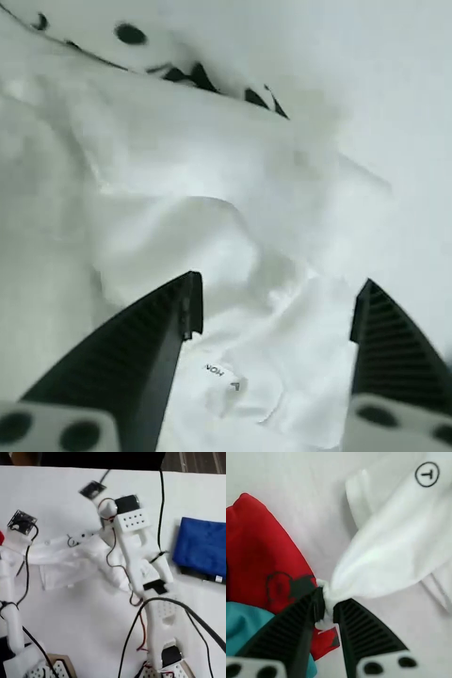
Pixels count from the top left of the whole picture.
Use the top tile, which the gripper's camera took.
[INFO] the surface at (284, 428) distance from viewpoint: 0.23m
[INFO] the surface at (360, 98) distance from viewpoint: 0.19m
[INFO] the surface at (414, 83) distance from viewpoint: 0.19m
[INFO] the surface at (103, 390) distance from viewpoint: 0.08m
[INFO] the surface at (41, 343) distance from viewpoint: 0.21m
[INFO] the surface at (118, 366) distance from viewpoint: 0.09m
